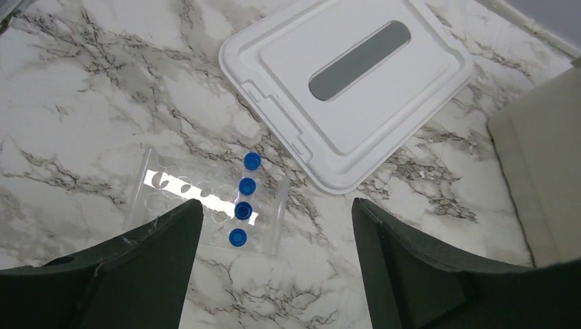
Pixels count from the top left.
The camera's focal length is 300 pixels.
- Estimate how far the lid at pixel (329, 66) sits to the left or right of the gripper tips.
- 2.0 in to the right
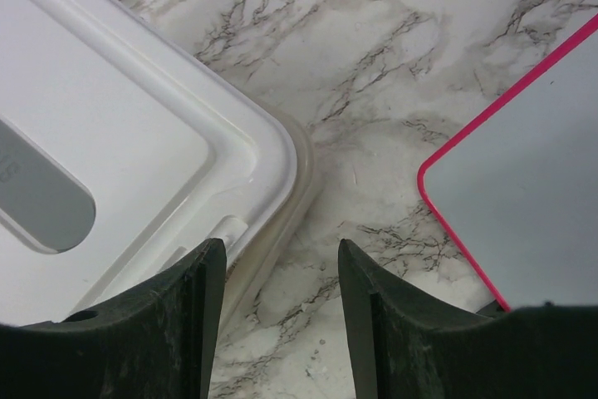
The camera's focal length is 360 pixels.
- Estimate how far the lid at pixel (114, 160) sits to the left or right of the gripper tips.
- 3.3 in to the left
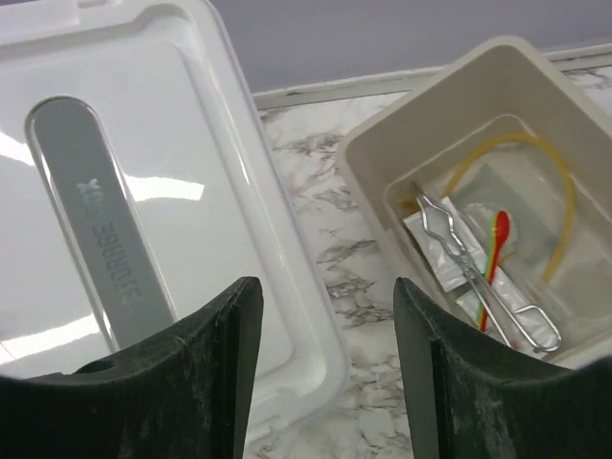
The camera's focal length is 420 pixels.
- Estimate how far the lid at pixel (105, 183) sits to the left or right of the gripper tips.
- 5.0 in to the left
